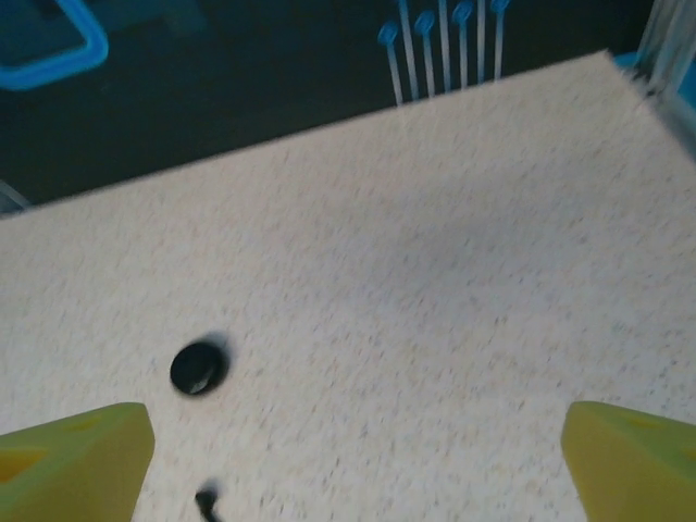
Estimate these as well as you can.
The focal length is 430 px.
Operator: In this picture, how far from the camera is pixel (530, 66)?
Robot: 0.46 meters.
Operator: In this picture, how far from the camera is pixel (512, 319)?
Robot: 0.33 meters.
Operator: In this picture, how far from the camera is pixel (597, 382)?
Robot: 0.29 meters.
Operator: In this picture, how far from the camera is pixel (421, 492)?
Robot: 0.28 meters.
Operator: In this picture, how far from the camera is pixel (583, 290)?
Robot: 0.33 meters.
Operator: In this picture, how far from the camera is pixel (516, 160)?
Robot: 0.41 meters.
